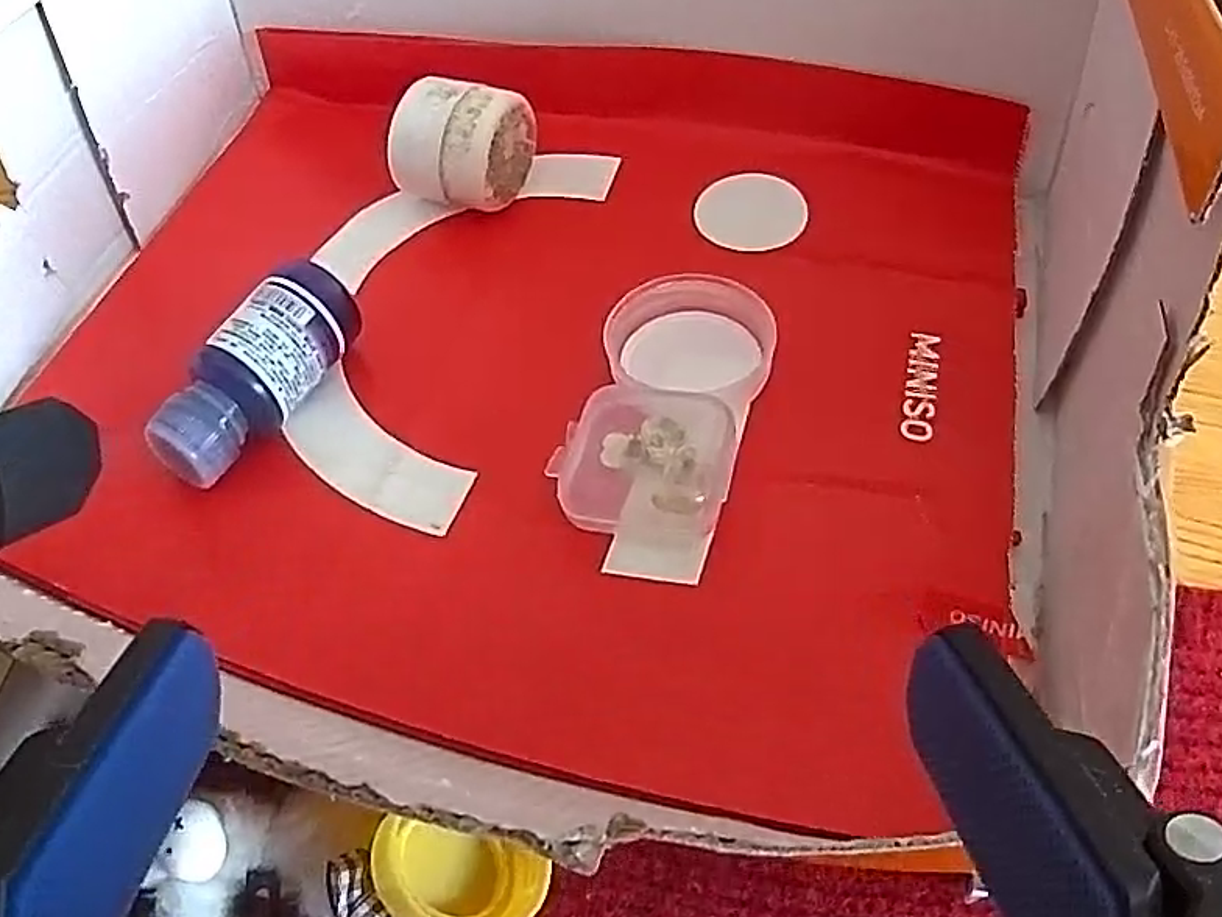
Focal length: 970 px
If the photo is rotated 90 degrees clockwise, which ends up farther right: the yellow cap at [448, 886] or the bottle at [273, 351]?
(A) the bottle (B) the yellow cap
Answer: (A) the bottle
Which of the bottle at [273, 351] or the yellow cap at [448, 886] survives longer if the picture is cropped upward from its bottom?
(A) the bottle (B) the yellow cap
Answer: (A) the bottle
